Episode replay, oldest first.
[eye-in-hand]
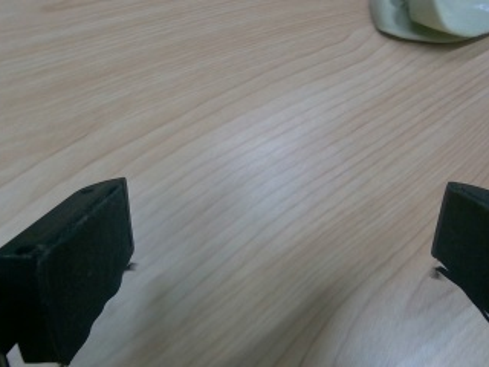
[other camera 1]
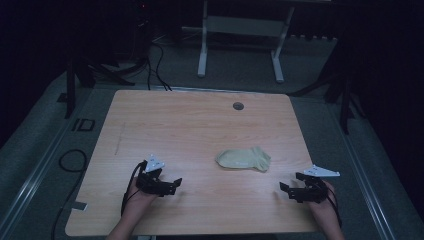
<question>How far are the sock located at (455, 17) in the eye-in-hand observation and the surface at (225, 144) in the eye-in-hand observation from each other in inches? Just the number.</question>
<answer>6.9</answer>
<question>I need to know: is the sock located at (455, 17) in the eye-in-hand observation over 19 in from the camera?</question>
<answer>No</answer>
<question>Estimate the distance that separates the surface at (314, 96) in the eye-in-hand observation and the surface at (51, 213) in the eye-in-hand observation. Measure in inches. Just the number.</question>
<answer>5.3</answer>
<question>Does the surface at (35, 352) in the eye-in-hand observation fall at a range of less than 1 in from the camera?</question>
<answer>No</answer>
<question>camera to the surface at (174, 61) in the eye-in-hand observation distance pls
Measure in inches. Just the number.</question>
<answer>6.8</answer>
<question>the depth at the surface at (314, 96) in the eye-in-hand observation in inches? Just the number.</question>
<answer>6.7</answer>
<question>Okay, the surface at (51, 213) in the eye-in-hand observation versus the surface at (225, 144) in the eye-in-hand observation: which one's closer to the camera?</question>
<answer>surface at (51, 213) in the eye-in-hand observation</answer>
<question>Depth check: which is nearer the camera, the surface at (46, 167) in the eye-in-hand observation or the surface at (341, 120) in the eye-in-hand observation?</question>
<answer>surface at (46, 167) in the eye-in-hand observation</answer>
